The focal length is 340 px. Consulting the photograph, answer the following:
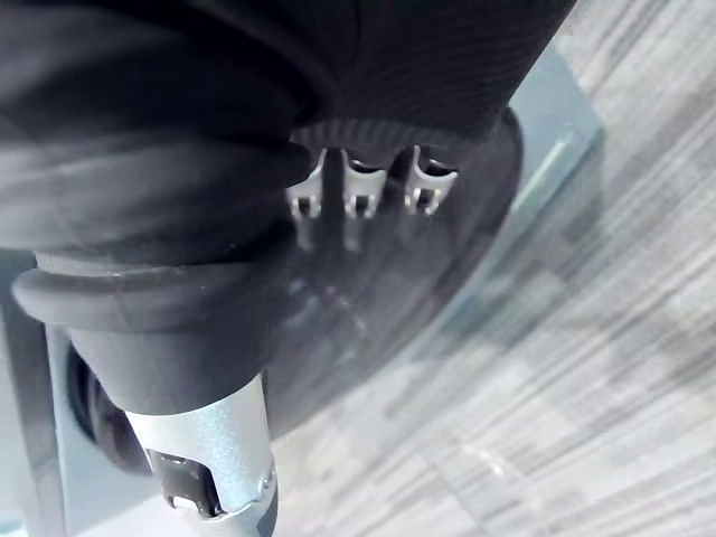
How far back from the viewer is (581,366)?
0.597m

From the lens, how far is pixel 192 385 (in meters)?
0.069

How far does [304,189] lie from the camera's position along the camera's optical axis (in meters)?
0.141

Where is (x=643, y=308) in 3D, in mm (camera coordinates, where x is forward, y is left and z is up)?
(526, -460, -41)

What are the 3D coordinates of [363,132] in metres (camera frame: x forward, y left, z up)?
(0.079, -0.003, 0.035)

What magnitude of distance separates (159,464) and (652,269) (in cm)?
66.8

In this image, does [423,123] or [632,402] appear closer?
[423,123]

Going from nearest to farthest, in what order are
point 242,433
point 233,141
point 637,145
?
point 233,141
point 242,433
point 637,145

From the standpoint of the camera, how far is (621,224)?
528 mm

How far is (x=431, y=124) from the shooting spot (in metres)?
0.084

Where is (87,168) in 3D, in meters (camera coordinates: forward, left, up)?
(0.042, 0.033, 0.014)

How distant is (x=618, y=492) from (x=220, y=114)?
82.8 centimetres

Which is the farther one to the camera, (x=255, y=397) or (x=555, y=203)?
(x=555, y=203)

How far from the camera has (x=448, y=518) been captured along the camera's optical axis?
0.862 metres

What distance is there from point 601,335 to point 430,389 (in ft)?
1.272

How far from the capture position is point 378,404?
0.965m

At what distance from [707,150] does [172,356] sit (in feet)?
2.213

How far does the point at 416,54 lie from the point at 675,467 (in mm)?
762

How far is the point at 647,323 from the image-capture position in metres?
0.526

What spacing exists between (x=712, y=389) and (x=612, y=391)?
125mm

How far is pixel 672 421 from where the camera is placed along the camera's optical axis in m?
0.520

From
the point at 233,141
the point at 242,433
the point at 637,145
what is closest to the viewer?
the point at 233,141

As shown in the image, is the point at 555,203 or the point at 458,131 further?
the point at 555,203
